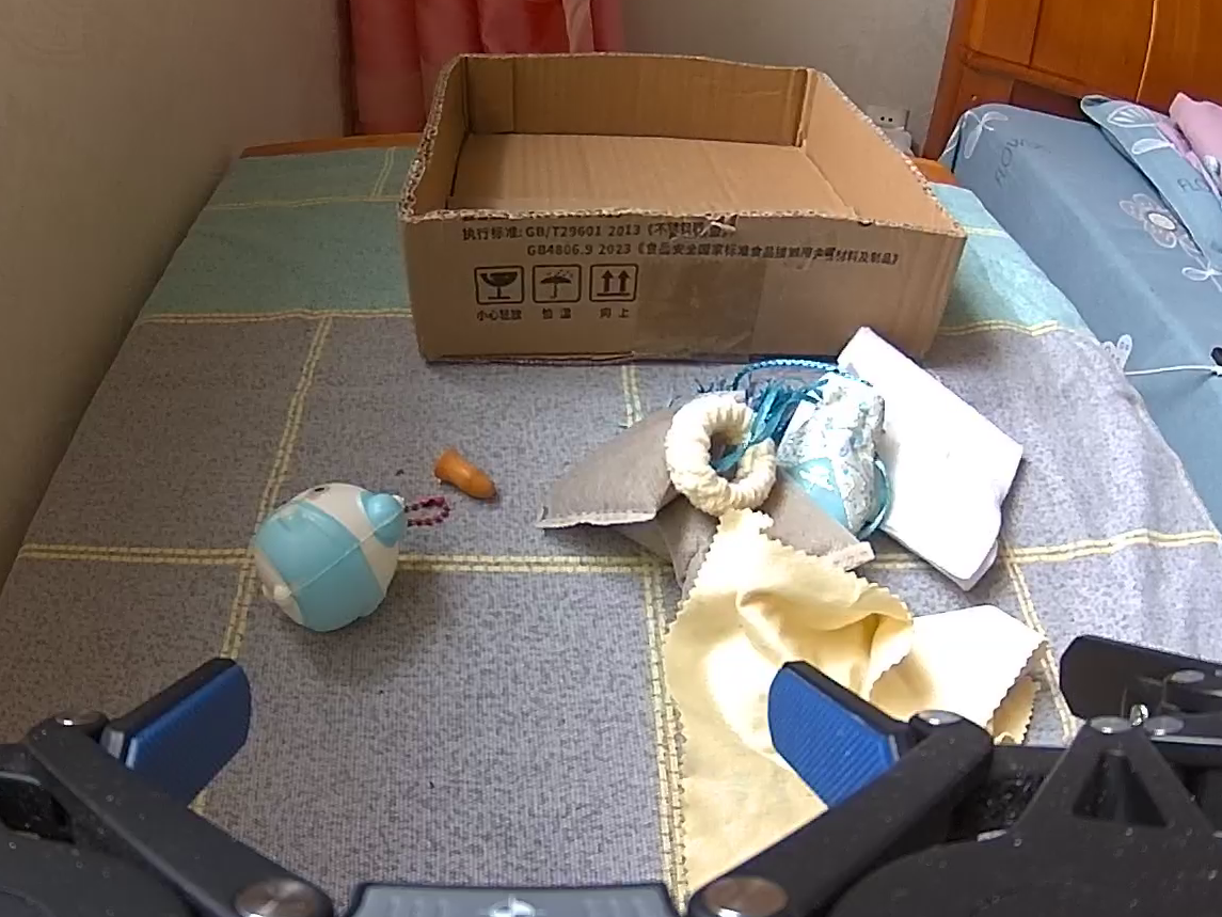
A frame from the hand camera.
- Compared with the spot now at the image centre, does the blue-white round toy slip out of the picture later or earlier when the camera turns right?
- Earlier.
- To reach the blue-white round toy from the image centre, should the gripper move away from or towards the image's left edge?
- Towards.
